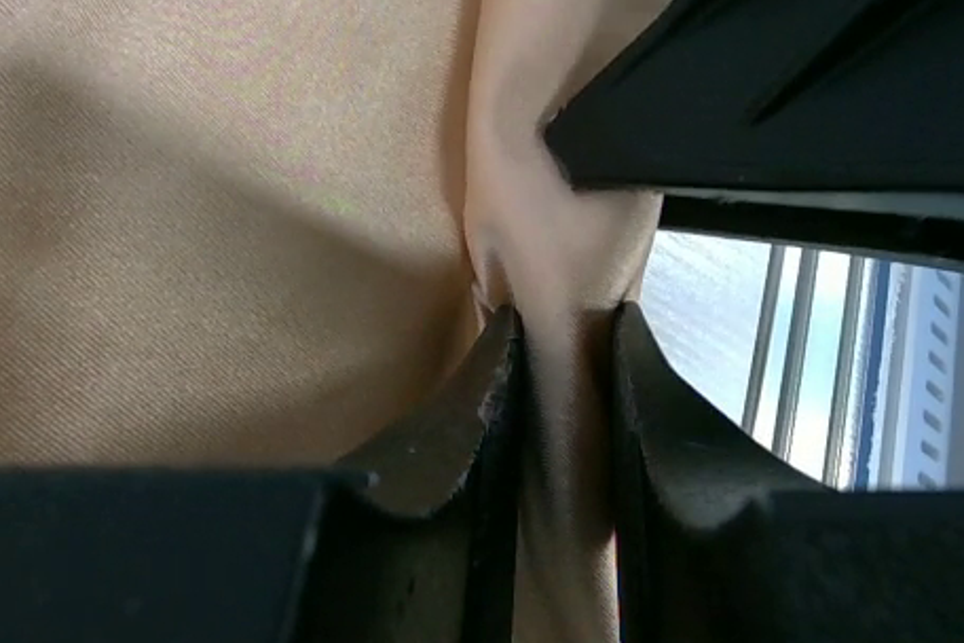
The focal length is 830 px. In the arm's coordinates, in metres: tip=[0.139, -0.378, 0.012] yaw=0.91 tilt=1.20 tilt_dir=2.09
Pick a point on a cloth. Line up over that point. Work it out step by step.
Cloth: pixel (235, 37)
Going straight down, the gripper lands at: (560, 322)
Offset right in the picture ≈ -0.057 m
Offset up in the picture ≈ 0.041 m
Picture right, in the arm's axes = (cos(yaw), sin(yaw)) = (cos(0.91), sin(0.91)) = (0.614, 0.790)
Picture up, in the arm's axes = (-sin(yaw), cos(yaw)) = (-0.790, 0.614)
Move = offset right × picture right + offset up × picture up = -0.057 × (0.614, 0.790) + 0.041 × (-0.790, 0.614) = (-0.067, -0.020) m
Target = tip + move = (0.139, -0.378) + (-0.067, -0.020) = (0.072, -0.398) m
Distance to move = √((-0.067)² + (-0.020)²) = 0.070 m
Lined up before the move (within 0.02 m)? 0.070 ≥ 0.02, so no
